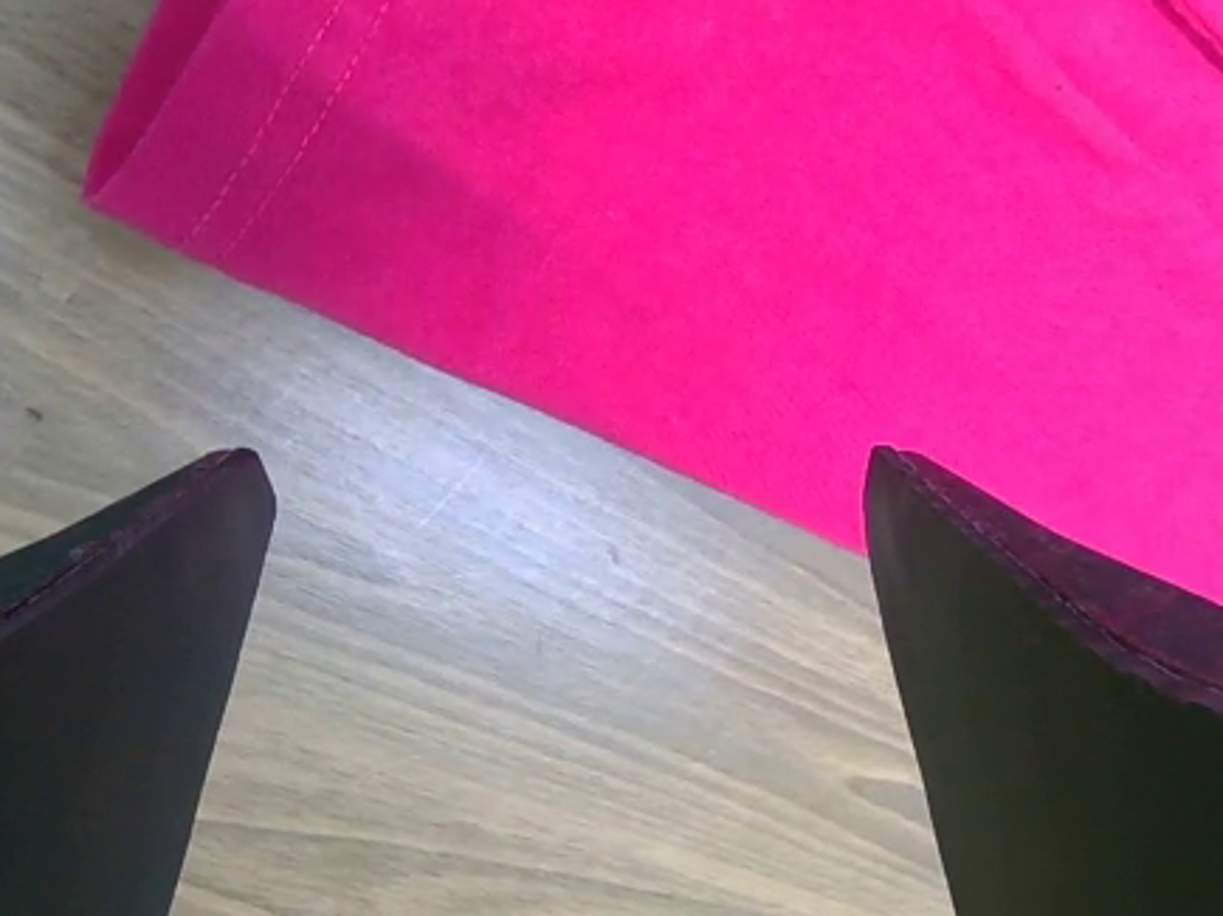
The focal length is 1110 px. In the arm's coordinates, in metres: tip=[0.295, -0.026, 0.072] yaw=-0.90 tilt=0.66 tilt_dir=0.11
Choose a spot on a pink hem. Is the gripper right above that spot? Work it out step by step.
Pink hem: pixel (827, 83)
Where the gripper would land: (450, 340)
Gap right in the picture ≈ 0.076 m
Gap up in the picture ≈ 0.043 m
Picture right, in the arm's axes = (cos(yaw), sin(yaw)) = (cos(-0.90), sin(-0.90)) = (0.622, -0.783)
Picture up, in the arm's axes = (-sin(yaw), cos(yaw)) = (0.783, 0.622)
Move = gap right * picture right + gap up * picture up = 0.076 * (0.622, -0.783) + 0.043 * (0.783, 0.622) = (0.081, -0.033) m
Goal = tip + move = (0.295, -0.026) + (0.081, -0.033) = (0.376, -0.059) m
Distance to move = sqrt(0.081^2 + (-0.033)^2) = 0.087 m
Lined up (within 0.02 m)? 0.087 >= 0.02, so no
